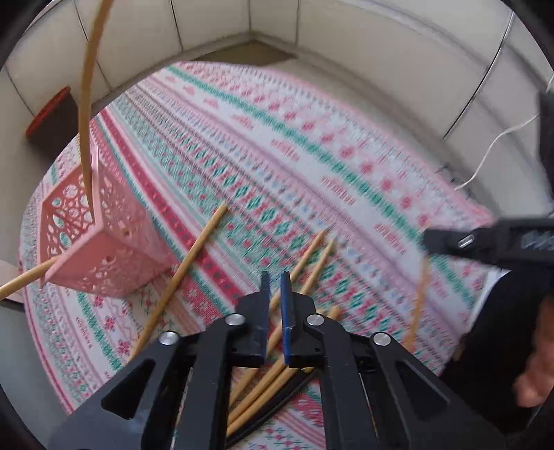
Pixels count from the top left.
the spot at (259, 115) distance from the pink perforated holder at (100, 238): 0.21 metres
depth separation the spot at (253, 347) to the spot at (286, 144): 0.14 metres
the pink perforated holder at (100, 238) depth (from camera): 0.09 metres
